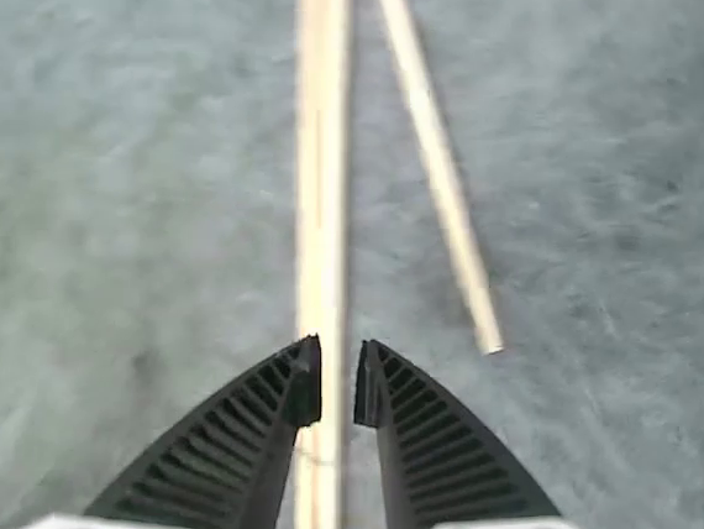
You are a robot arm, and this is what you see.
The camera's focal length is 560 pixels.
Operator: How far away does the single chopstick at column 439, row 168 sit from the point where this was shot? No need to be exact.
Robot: 0.15m
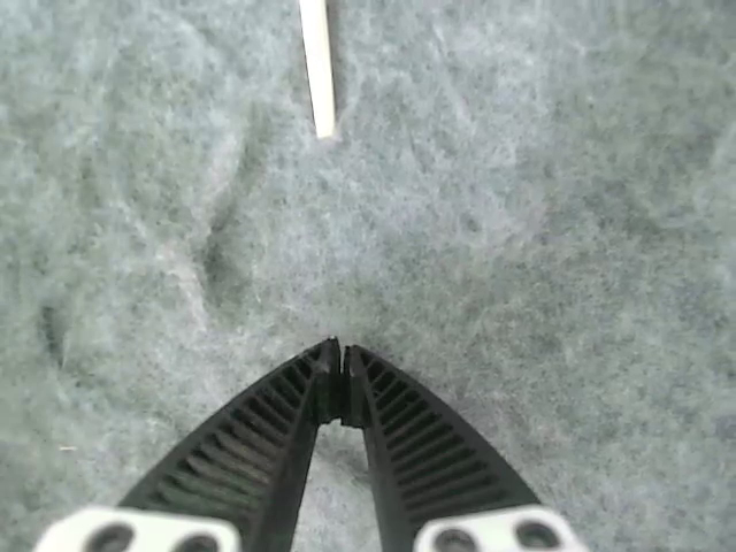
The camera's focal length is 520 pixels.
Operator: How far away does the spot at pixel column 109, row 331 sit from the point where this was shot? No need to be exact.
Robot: 0.13m
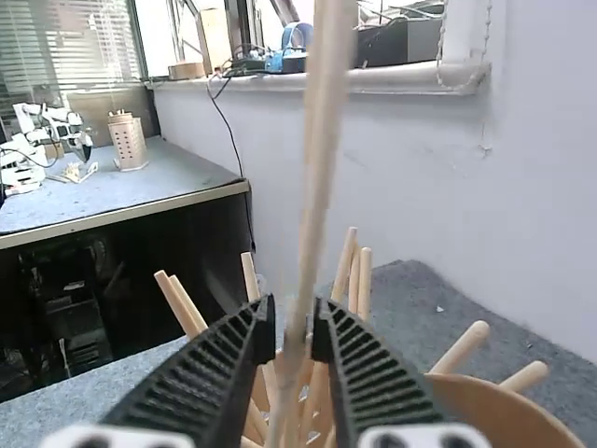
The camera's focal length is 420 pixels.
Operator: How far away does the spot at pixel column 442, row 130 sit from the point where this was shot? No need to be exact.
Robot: 0.47m
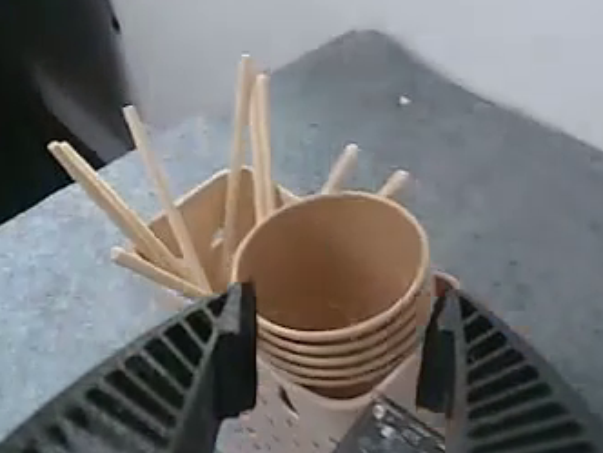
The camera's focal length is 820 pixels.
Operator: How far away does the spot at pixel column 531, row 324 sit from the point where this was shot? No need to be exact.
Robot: 0.50m
